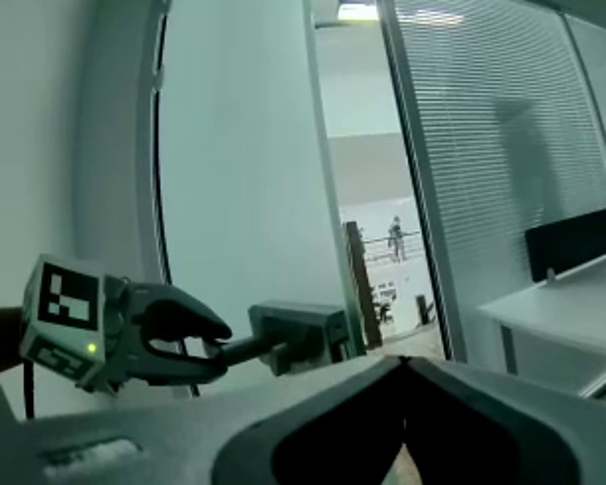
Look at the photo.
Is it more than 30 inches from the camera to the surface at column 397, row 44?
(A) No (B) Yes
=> (B)
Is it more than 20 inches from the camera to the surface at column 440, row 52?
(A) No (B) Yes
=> (B)
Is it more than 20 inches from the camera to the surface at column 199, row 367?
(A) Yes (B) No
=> (B)
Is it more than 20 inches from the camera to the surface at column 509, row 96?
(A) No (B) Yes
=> (B)
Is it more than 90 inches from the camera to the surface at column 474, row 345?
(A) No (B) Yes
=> (A)
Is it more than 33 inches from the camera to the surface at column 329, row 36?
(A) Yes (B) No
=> (A)
